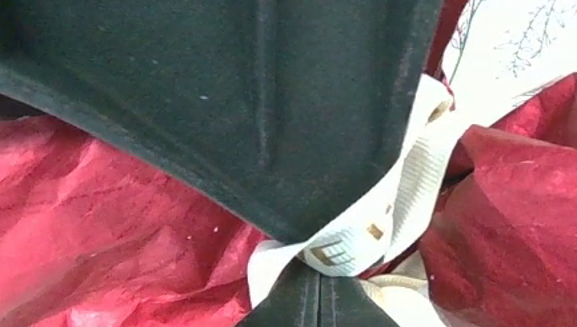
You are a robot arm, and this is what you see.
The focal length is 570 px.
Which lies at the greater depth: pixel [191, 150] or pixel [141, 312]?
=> pixel [141, 312]
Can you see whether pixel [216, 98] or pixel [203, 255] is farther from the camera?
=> pixel [203, 255]
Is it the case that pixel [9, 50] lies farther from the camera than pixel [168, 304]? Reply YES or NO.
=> NO
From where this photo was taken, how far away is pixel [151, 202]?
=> around 5.5 inches
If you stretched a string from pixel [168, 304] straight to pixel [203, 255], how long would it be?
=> around 0.6 inches
